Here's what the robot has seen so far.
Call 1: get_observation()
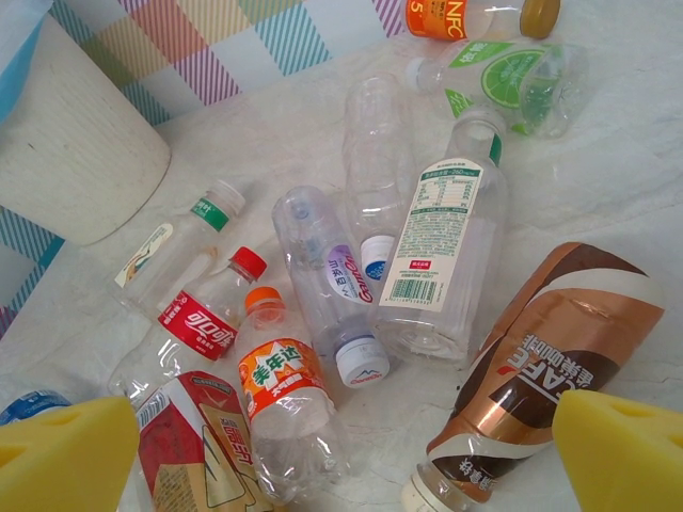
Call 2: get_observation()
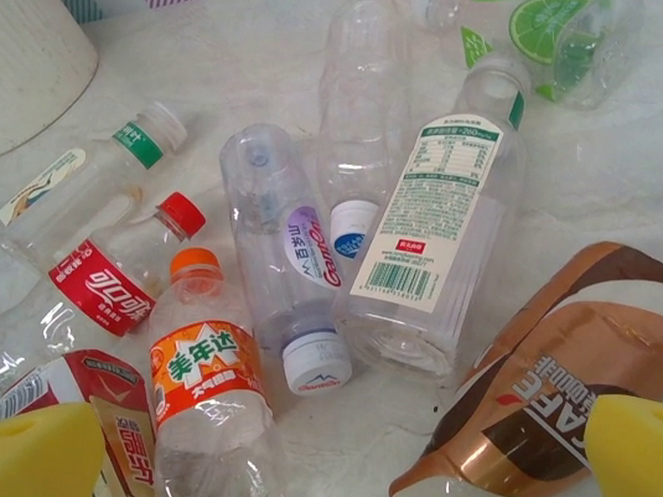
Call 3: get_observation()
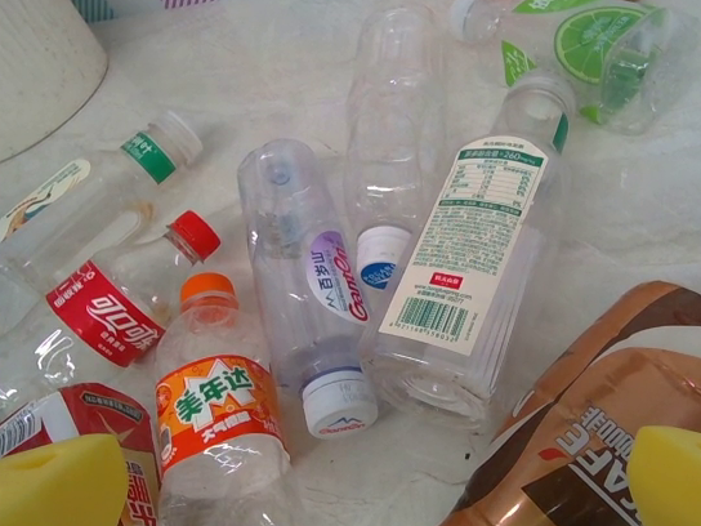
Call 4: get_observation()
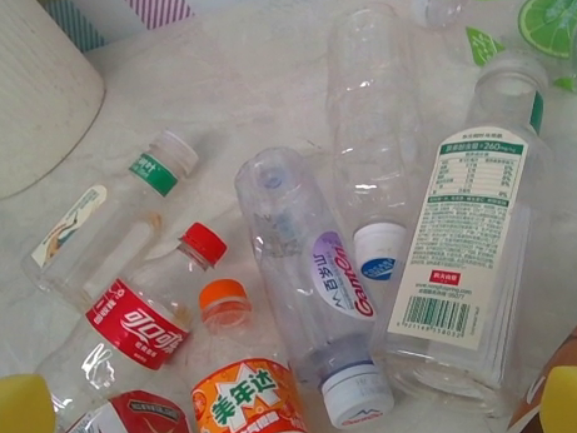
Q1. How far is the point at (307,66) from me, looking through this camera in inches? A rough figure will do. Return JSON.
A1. {"result_in": 18}

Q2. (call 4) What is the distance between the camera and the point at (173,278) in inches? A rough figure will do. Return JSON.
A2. {"result_in": 13}

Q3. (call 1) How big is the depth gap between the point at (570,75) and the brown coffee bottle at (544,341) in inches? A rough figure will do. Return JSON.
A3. {"result_in": 4}

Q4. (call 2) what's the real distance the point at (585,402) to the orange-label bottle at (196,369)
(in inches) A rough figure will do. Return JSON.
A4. {"result_in": 6}

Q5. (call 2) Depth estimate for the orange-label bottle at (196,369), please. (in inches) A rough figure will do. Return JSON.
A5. {"result_in": 9}

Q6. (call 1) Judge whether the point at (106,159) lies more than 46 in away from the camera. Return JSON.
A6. {"result": false}

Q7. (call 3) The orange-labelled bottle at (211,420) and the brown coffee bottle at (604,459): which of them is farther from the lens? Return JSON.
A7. {"result": "orange-labelled bottle"}

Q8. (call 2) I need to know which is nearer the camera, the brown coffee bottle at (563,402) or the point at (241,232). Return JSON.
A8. {"result": "brown coffee bottle at (563,402)"}

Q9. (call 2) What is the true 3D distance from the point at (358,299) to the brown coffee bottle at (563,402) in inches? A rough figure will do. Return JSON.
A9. {"result_in": 3}

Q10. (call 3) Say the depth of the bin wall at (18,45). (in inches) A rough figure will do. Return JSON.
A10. {"result_in": 19}

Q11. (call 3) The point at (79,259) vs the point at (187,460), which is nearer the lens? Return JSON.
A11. {"result": "point at (187,460)"}

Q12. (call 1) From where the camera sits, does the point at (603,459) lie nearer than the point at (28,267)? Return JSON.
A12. {"result": true}

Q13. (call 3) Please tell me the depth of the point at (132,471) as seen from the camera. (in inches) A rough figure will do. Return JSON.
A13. {"result_in": 9}

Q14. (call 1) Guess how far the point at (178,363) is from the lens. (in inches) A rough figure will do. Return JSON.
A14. {"result_in": 13}

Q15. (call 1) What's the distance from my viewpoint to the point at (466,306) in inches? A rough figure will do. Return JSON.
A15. {"result_in": 9}

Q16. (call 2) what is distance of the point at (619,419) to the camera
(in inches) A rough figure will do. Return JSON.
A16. {"result_in": 3}

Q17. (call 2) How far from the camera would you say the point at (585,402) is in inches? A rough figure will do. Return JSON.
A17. {"result_in": 7}

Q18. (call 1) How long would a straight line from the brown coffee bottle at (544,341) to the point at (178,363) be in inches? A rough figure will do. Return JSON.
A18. {"result_in": 11}

